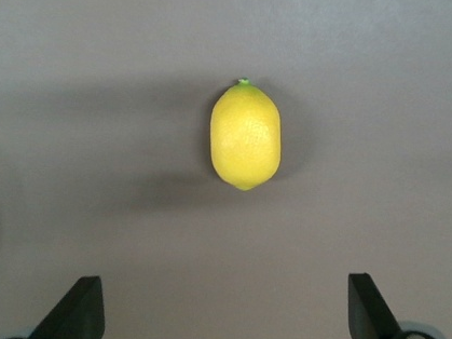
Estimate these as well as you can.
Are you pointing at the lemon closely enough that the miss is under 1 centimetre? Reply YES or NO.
NO.
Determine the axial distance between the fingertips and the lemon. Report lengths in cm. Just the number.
16.9
